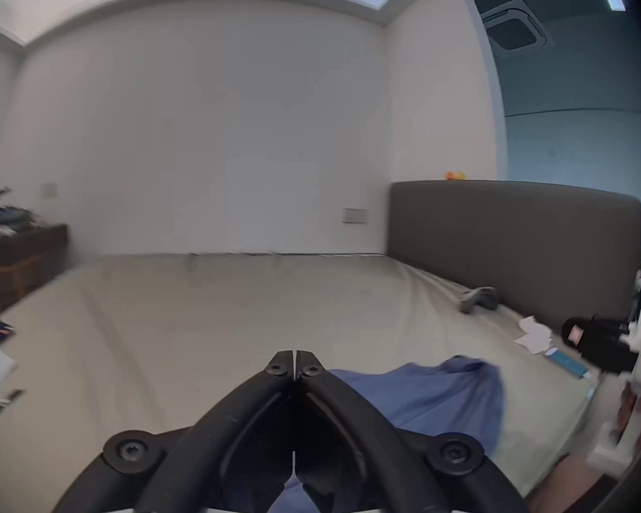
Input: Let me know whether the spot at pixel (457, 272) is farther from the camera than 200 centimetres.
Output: no
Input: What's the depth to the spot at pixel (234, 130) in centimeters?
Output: Around 118.5 centimetres.
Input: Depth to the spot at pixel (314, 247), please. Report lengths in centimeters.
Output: Depth: 153.2 centimetres.
